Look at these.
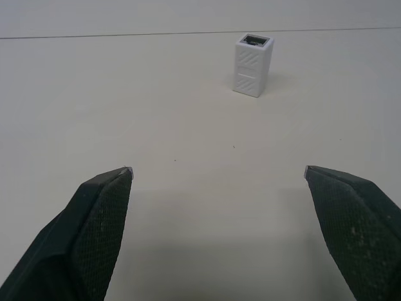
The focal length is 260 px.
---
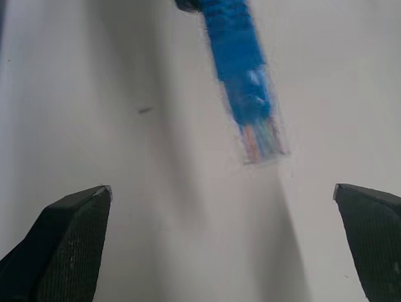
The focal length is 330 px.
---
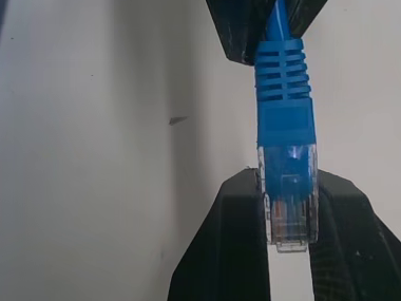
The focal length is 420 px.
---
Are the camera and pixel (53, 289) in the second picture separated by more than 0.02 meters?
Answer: yep
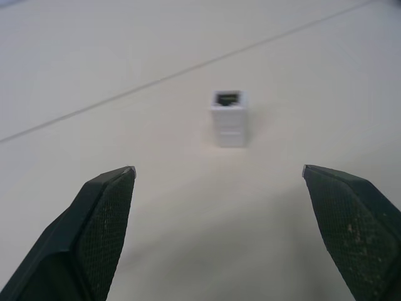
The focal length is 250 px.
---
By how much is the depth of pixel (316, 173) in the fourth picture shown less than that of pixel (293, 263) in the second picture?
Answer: 0.039 meters
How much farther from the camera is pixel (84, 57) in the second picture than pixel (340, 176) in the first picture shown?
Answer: 0.079 meters
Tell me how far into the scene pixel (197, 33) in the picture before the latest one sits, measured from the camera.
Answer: 0.172 meters
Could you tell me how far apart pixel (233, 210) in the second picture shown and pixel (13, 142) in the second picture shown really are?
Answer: 0.098 meters
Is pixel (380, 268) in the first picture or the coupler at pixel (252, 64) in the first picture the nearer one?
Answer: pixel (380, 268) in the first picture
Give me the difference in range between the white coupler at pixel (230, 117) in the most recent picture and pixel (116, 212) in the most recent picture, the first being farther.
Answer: 0.068 meters
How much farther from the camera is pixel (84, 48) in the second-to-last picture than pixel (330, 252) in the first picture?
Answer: 0.086 meters
